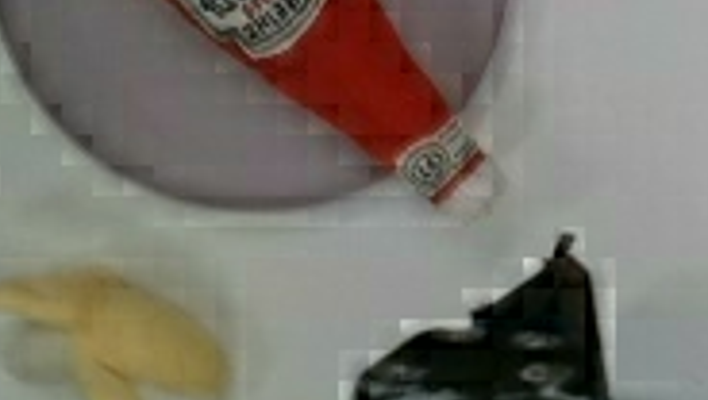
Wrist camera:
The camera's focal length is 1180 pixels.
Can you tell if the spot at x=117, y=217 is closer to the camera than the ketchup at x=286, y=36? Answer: nope
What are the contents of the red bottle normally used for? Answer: It holds ketchup, which is normally used as a condiment to flavour food.
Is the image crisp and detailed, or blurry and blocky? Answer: The image is blurry, with blocky compression marks.
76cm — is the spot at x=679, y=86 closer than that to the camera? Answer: yep
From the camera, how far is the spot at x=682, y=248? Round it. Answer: about 56cm
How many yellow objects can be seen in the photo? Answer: There is one yellow object.
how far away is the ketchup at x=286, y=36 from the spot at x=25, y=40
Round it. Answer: about 13cm
